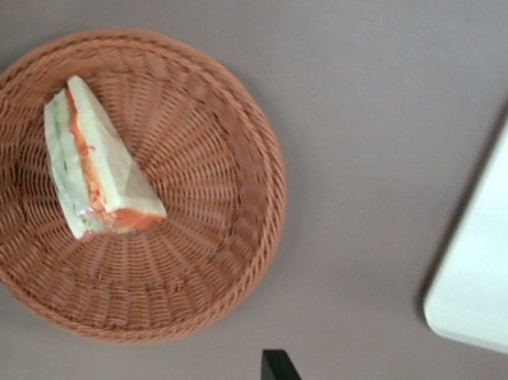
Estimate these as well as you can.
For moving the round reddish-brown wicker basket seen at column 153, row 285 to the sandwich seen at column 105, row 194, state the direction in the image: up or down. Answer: up
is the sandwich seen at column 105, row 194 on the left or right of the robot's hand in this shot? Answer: left
